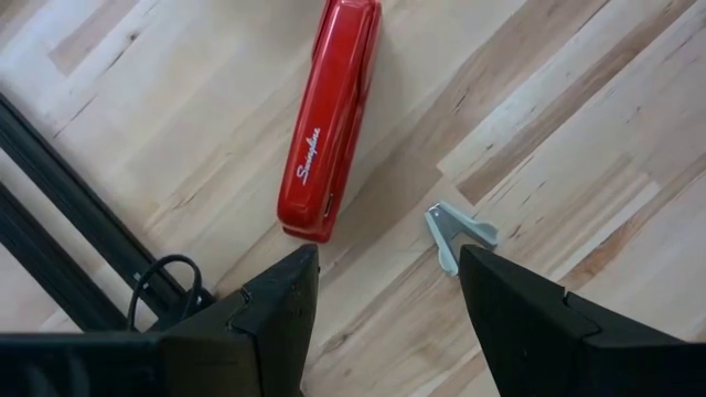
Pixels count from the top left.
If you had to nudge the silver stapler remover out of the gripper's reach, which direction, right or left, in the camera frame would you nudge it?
right
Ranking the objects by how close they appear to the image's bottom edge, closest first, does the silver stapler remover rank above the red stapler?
yes
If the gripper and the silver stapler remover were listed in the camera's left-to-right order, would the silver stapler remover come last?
yes
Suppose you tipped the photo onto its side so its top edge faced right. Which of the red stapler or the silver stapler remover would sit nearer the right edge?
the red stapler
